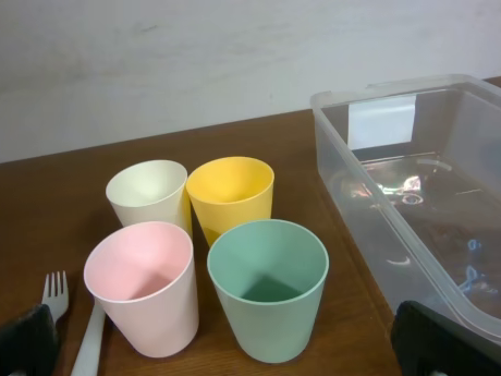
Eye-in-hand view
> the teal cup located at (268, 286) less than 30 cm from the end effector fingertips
yes
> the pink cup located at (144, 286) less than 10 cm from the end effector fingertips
no
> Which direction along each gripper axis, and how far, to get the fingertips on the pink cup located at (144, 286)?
7.0 cm left, 12.2 cm down, 15.9 cm forward
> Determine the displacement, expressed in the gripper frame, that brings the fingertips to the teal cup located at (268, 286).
3.2 cm right, 11.8 cm down, 15.4 cm forward
